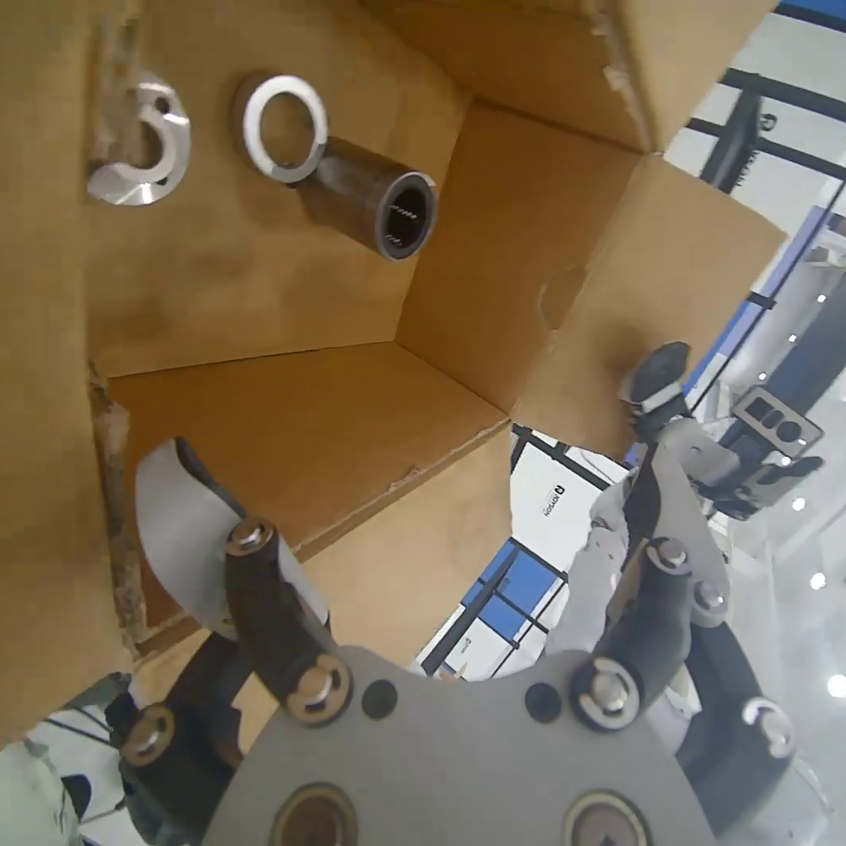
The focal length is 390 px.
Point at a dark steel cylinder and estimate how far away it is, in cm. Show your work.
Position in the image: (358, 192)
Edge pixels: (317, 168), (431, 230)
Size in the image = √((431 - 317)² + (230 - 168)²) = 130 px
Actual size ≈ 7.4 cm
Distance from the camera = focal length · actual size / size in the image = 390 · 7.4 / 130 = 22.2 cm
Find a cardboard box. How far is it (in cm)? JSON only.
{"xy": [333, 380], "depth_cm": 29.2}
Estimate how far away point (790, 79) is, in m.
1.861
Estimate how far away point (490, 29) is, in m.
0.174
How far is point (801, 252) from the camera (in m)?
2.103
